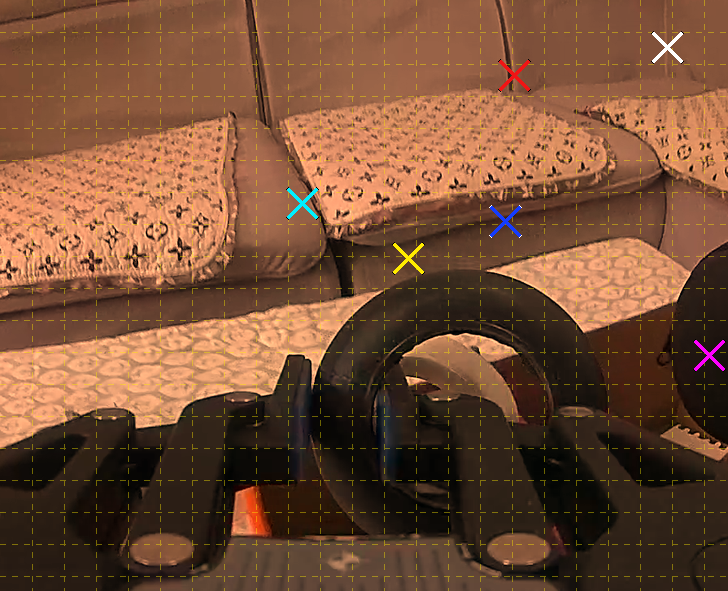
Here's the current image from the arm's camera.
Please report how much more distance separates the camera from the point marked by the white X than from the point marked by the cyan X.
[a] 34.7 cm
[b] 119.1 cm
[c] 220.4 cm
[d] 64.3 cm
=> d
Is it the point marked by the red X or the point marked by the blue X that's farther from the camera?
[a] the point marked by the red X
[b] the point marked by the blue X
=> a
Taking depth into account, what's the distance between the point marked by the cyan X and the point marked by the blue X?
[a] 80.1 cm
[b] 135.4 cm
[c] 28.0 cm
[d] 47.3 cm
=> c
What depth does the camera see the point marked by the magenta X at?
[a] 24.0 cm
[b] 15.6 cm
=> b
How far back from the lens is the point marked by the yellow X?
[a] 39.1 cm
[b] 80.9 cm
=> b
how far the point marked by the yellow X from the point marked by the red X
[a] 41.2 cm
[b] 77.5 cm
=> b
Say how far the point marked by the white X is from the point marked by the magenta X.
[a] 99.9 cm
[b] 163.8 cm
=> b
